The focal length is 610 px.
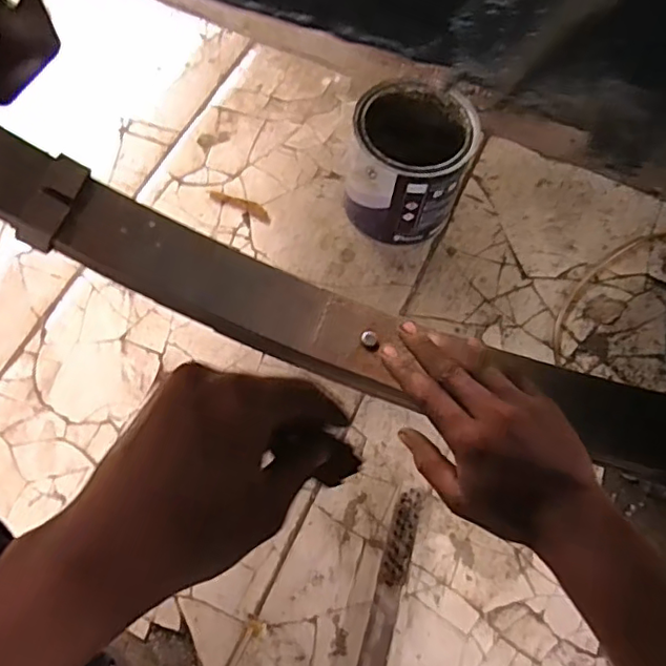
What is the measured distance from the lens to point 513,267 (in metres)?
0.797

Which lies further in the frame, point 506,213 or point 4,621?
point 506,213

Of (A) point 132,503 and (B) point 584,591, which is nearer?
(A) point 132,503

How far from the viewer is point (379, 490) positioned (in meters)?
0.690

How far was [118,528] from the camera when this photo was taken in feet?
0.777

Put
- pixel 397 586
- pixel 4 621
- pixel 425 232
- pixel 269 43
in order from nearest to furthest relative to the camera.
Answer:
pixel 4 621 < pixel 397 586 < pixel 425 232 < pixel 269 43

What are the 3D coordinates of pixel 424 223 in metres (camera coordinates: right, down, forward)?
(0.116, -0.138, 0.763)

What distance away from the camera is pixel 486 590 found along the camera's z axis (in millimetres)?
653

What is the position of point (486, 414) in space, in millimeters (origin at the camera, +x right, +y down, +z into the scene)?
(100, 53, 395)

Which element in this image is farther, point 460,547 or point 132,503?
point 460,547

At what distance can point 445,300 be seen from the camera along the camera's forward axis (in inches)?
30.79

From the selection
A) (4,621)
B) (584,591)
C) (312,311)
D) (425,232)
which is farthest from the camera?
(425,232)

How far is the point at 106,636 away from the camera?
0.231 m

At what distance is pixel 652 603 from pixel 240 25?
89.8 centimetres

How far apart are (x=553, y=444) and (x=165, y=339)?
0.506 metres

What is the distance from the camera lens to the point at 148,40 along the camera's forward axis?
0.886 meters

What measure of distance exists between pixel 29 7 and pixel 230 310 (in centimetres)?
23.6

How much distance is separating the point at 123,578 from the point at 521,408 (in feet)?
0.880

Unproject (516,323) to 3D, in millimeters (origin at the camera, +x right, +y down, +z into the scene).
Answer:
(232, -13, 769)

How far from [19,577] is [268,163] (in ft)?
2.287

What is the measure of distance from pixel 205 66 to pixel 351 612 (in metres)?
0.760

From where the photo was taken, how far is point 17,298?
747 mm

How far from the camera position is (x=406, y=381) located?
16.39 inches
